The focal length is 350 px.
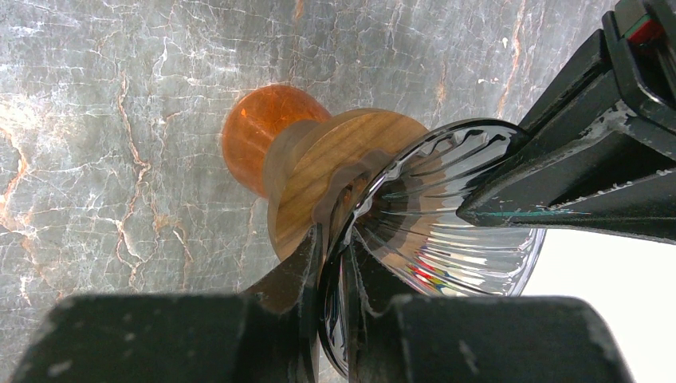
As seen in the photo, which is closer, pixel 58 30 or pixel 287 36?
pixel 58 30

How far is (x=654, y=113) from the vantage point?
0.270 feet

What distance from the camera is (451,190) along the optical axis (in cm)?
15.9

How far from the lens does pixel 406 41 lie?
30.9cm

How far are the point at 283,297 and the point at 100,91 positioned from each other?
0.709ft

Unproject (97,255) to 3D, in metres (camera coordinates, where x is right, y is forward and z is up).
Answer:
(-0.177, 0.253, -0.047)

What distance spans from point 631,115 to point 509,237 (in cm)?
9.9

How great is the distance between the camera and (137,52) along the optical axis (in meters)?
0.218

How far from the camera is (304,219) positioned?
164mm

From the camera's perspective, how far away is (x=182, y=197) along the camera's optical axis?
0.875 feet

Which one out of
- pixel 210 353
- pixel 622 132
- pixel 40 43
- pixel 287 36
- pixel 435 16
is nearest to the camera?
pixel 210 353

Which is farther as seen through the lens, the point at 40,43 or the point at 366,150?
the point at 40,43

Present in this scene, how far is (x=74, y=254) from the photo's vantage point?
0.805 feet

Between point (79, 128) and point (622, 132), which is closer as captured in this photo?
point (622, 132)

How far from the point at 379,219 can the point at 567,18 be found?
1.314 ft

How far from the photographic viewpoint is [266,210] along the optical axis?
30.6 centimetres

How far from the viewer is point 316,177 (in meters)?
0.161

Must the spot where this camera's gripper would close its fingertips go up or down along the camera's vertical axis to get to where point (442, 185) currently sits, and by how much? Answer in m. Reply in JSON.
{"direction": "up", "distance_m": 0.020}

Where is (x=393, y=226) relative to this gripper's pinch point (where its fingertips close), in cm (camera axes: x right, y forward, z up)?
(3.1, 2.7, 0.0)

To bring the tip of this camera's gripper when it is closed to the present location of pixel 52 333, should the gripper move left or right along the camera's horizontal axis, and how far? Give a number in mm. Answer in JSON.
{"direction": "left", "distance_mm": 26}

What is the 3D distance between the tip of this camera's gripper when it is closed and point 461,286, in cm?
7.9

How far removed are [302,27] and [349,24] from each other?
0.041m

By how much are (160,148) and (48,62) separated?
0.253 ft

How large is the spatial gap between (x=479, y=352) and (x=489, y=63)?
400 mm

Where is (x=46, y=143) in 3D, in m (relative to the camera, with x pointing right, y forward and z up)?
(-0.181, 0.214, 0.031)

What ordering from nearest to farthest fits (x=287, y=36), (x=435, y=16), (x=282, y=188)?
(x=282, y=188) < (x=287, y=36) < (x=435, y=16)

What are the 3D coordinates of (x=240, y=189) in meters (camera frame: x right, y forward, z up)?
(-0.080, 0.288, 0.003)
